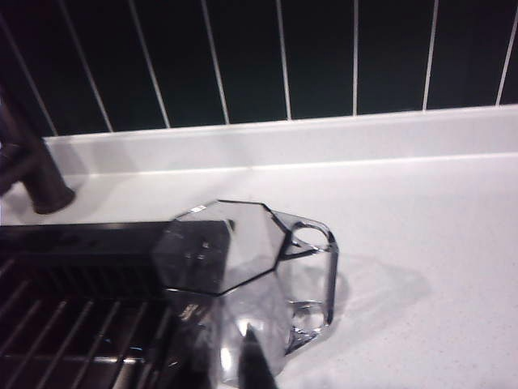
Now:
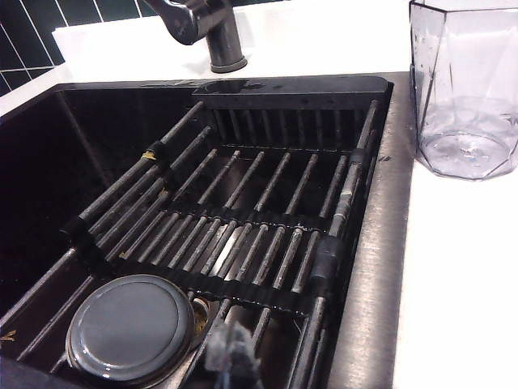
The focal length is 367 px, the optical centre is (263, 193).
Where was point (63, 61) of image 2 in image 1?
out of view
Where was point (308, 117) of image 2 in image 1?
[130, 271]
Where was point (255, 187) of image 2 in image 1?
[75, 355]
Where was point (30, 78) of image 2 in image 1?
out of view
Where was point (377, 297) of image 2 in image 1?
out of view
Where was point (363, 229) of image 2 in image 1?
out of view
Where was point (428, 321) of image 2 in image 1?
out of view
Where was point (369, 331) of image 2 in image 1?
out of view
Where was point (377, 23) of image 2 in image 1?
[203, 156]
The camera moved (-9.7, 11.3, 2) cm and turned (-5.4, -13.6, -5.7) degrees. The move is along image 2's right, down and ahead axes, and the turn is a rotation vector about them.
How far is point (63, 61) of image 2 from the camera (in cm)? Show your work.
Same point in image 1: out of view, so can't triangulate
Depth ≈ 68.4 cm
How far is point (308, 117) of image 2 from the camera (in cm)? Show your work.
Same point in image 1: (130, 271)
Lens distortion: small
Corrected for the turn = (130, 271) rotated by (5.4, 13.6, 5.7) degrees = (219, 224)
Shift in y = 224 − 117 = 107 px
Pixels from centre = 224 − 193 = 31 px
Depth = (focal length × move down − pixels from centre × move ahead) / shift = (367 × 11.3 − 31 × 2) / 107 = (4147.1 − 62) / 107 = 4085.1 / 107 = 38.2 cm
